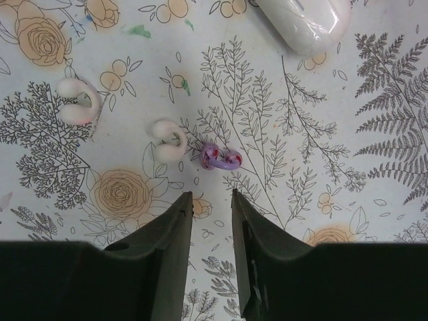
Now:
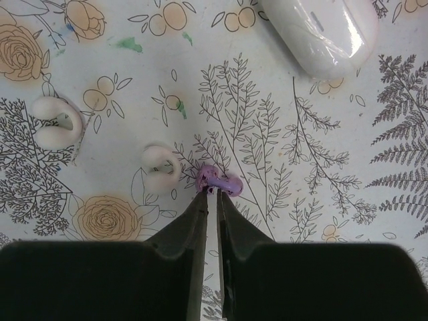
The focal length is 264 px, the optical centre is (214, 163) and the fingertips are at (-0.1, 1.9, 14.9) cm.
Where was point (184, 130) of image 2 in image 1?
[188, 106]
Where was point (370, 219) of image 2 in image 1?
[360, 187]
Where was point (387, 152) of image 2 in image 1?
[370, 122]
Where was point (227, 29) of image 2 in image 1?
[222, 15]
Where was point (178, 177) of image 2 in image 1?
[185, 150]
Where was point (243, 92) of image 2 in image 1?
[238, 70]
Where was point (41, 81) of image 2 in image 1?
[64, 66]
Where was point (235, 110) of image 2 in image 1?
[232, 87]
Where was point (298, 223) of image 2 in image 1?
[295, 191]
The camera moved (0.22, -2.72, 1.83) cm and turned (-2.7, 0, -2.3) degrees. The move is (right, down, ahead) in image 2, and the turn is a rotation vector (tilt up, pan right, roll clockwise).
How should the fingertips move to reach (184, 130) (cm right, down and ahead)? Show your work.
In image 1: (188, 106)
Lens distortion: small
Without the rotation = (188, 106) rotated by (2.7, 0, 2.3) degrees = (190, 92)
Disparity in y = 92 - 130 = -38 px
Pixels from centre = 92 - 163 = -71 px
Depth = (focal length * move down - pixels from centre * move ahead) / disparity = (264 * (-2.72) - (-71) * 1.83) / (-38) = (-718.08 - (-129.93)) / (-38) = -588.15 / (-38) = 15.5 cm
Right of the camera = (x - centre x) * depth / focal length = (184 - 214) * 15.5 / 264 = -1.8 cm
Down from the camera = (y - centre y) * depth / focal length = (130 - 163) * 15.5 / 264 = -1.9 cm
Offset = (right, down, depth) - fingertips = (-1.8, -1.9, 15.5) - (-0.1, 1.9, 14.9) = (-1.7, -3.8, 0.6) cm
Between the fingers? no
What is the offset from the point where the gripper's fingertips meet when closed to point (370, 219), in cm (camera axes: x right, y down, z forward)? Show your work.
In image 1: (360, 187)
Lens distortion: small
Without the rotation = (360, 187) rotated by (2.7, 0, 2.3) degrees = (359, 180)
Disparity in y = 180 - 219 = -39 px
Pixels from centre = 180 - 163 = 17 px
Depth = (focal length * move down - pixels from centre * move ahead) / disparity = (264 * (-2.72) - 17 * 1.83) / (-39) = (-718.08 - 31.11) / (-39) = -749.19 / (-39) = 19.2 cm
Right of the camera ~ 11.5 cm
Down from the camera ~ 4.1 cm
Offset = (right, down, depth) - fingertips = (11.5, 4.1, 19.2) - (-0.1, 1.9, 14.9) = (11.6, 2.2, 4.3) cm
Between the fingers? no
